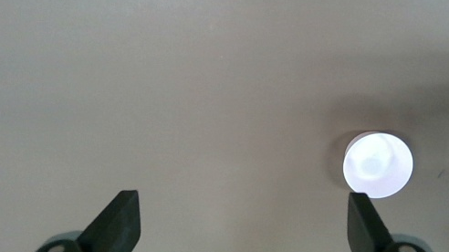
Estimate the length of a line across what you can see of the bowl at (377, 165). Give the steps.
Physical size ≈ 12.4 cm
Edges: (344, 156), (412, 174)
Size in pixels = √((412 - 344)² + (174 - 156)²) = 70 px
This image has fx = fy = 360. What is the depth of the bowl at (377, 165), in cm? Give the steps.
Depth = focal length × physical size / size in pixels = 360 × 12.4 / 70 = 63.8 cm
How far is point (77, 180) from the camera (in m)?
0.67
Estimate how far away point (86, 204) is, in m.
0.68
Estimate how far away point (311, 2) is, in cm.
59.7
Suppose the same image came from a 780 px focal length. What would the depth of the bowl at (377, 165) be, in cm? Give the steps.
Depth = focal length × physical size / size in pixels = 780 × 12.4 / 70 = 138.2 cm
